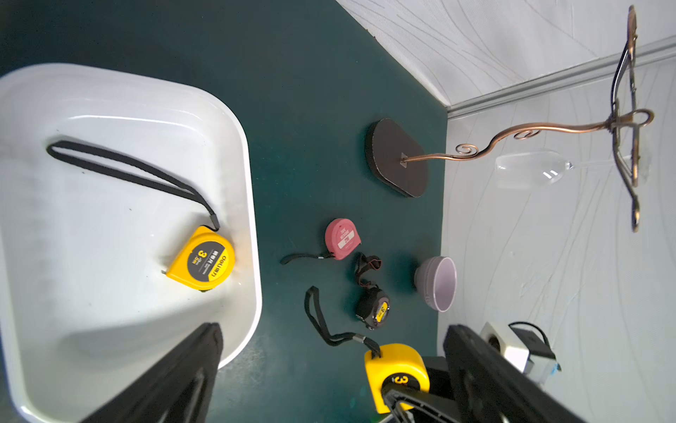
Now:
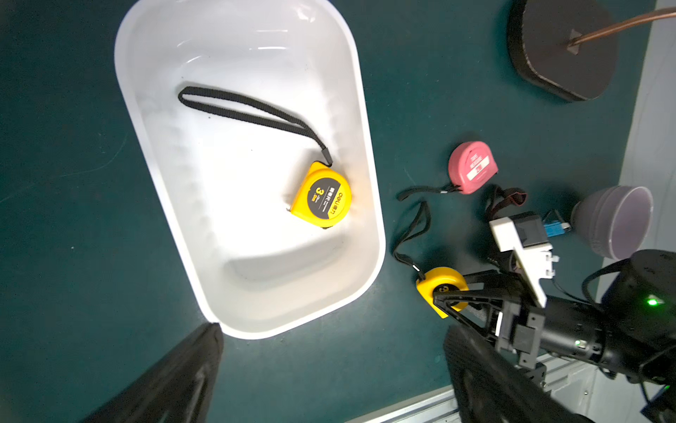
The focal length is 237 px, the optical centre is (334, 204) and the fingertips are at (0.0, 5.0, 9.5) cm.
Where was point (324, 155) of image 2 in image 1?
[212, 220]
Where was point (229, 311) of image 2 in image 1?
[55, 399]
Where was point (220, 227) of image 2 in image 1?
[70, 290]
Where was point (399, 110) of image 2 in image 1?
[285, 189]
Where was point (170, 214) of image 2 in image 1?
[0, 276]
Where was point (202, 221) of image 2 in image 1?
[44, 284]
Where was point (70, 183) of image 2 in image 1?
out of view
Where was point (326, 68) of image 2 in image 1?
[222, 148]
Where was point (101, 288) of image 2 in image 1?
out of view
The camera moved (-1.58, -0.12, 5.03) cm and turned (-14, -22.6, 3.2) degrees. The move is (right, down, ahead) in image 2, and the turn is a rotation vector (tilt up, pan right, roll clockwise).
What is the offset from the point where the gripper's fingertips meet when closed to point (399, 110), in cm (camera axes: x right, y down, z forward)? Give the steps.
Match in image 1: (285, 189)
Lens distortion: small
Corrected for the turn = (285, 189) rotated by (14, 22.6, -3.2) degrees = (378, 128)
Disparity in x = 378 - 399 = -21 px
Pixels from centre = 378 - 334 = 44 px
Depth = (focal length * move right - pixels from centre * move ahead) / disparity = (237 * (-1.58) - 44 * 5.03) / (-21) = (-374.46 - 221.32) / (-21) = -595.78 / (-21) = 28.4 cm
Right of the camera ≈ 7.7 cm
Down from the camera ≈ -10.5 cm
From the fingertips = (right, down, depth) - fingertips = (7.7, -10.5, 28.4) - (0.0, 5.0, 9.5) = (7.7, -15.5, 18.9) cm
Would the fingertips close on that exact spot? no
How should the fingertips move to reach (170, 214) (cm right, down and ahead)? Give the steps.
Match in image 1: (0, 276)
Lens distortion: small, but non-square pixels can throw off triangulation
Depth ≈ 16.0 cm
Right of the camera = (x - centre x) * depth / focal length = (170 - 334) * 16.0 / 237 = -11.1 cm
Down from the camera = (y - centre y) * depth / focal length = (214 - 204) * 16.0 / 237 = 0.7 cm
From the fingertips = (right, down, depth) - fingertips = (-11.1, 0.7, 16.0) - (0.0, 5.0, 9.5) = (-11.1, -4.3, 6.5) cm
Would the fingertips close on that exact spot? no
